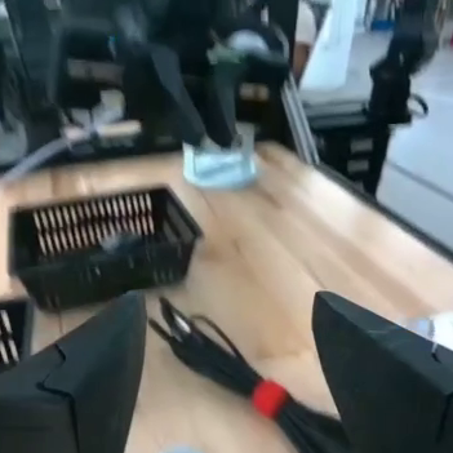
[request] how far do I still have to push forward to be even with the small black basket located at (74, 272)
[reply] 20.0 centimeters
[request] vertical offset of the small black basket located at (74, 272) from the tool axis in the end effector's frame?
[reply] 8.3 centimeters down
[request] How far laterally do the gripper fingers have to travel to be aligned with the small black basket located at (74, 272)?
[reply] 10.4 centimeters left
